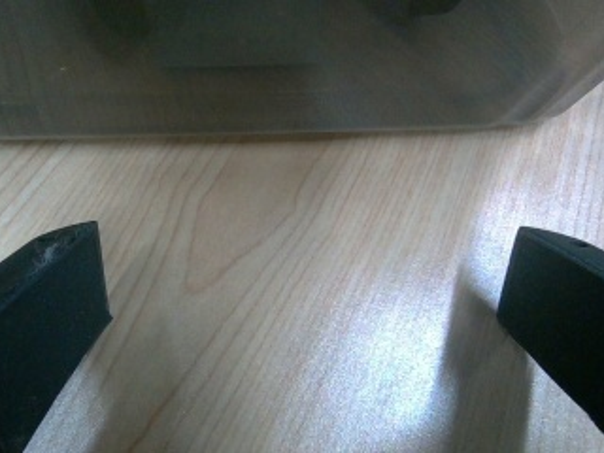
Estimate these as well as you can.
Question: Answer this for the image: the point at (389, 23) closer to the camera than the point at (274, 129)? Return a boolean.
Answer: True

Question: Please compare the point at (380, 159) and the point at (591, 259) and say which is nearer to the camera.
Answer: point at (591, 259)

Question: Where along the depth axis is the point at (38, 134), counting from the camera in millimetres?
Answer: 104

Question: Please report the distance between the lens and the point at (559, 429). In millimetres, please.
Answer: 92

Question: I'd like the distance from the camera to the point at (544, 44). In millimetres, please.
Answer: 95

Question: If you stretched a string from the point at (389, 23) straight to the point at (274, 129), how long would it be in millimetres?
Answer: 45

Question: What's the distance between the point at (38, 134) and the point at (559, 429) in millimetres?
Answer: 143

